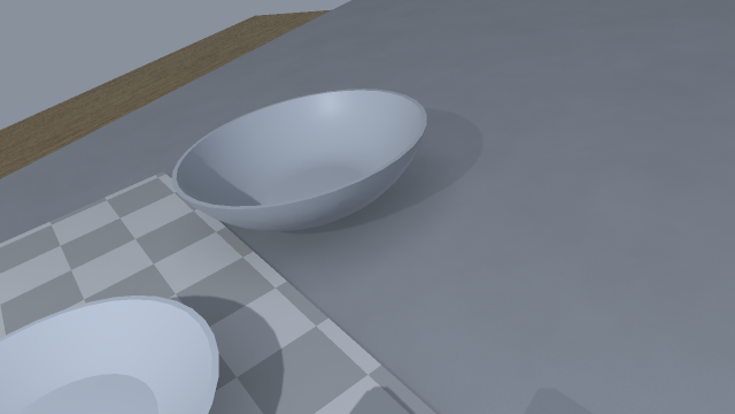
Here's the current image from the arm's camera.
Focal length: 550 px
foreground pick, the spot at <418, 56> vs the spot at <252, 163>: spot at <252, 163>
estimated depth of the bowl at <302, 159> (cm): 41.6
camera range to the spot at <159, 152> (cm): 51.5
